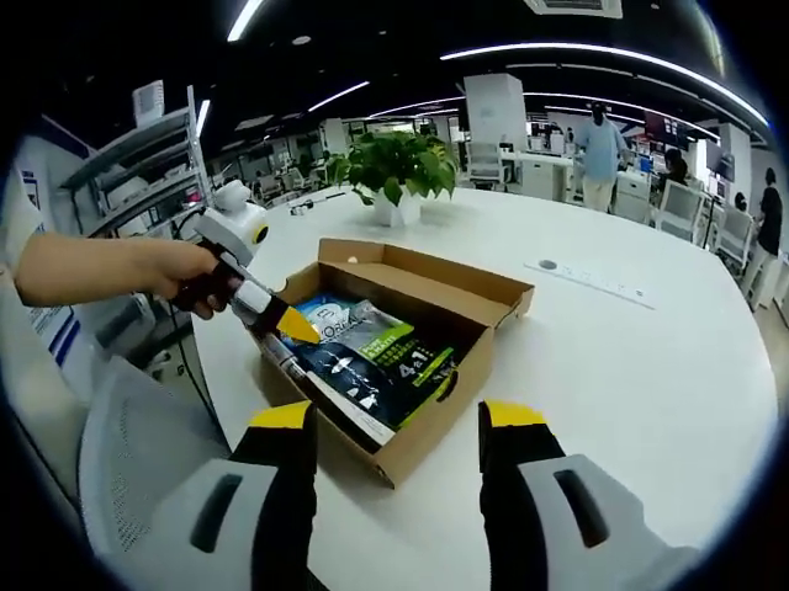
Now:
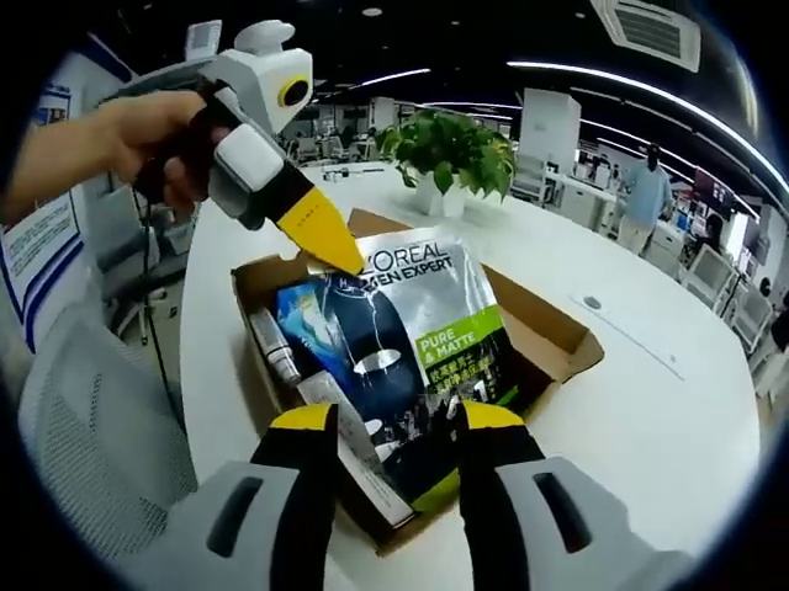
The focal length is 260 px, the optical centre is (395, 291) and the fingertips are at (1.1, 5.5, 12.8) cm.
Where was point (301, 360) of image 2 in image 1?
[303, 363]
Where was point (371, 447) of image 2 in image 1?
[357, 402]
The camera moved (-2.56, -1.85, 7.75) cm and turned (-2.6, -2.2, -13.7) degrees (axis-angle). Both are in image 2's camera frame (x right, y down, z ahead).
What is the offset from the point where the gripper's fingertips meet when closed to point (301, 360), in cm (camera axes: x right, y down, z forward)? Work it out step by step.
Same point in image 1: (303, 363)
Lens distortion: small
With the camera's turn undone = (303, 363) rotated by (2.6, 2.2, 13.7) degrees = (302, 328)
Shift in y = 328 - 360 = -32 px
Pixels from centre = 328 - 291 = 37 px
Depth = (focal length * move down - pixels from centre * move ahead) / shift = (260 * (-1.85) - 37 * 7.75) / (-32) = (-481 - 286.75) / (-32) = -767.75 / (-32) = 24.0 cm
Right of the camera ~ -9.4 cm
Down from the camera ~ 6.9 cm
Offset = (right, down, depth) - fingertips = (-9.4, 6.9, 24.0) - (1.1, 5.5, 12.8) = (-10.5, 1.4, 11.2) cm
If I closed now, would that point be between the fingertips? no
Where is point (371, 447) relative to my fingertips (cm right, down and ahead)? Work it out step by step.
Same point in image 1: (357, 402)
Lens distortion: too large to triangulate
Estimated depth ~ 13.3 cm
Right of the camera ~ -1.4 cm
Down from the camera ~ 9.2 cm
Offset = (right, down, depth) - fingertips = (-1.4, 9.2, 13.3) - (1.1, 5.5, 12.8) = (-2.5, 3.7, 0.5) cm
If I closed now, would that point be between the fingertips? no
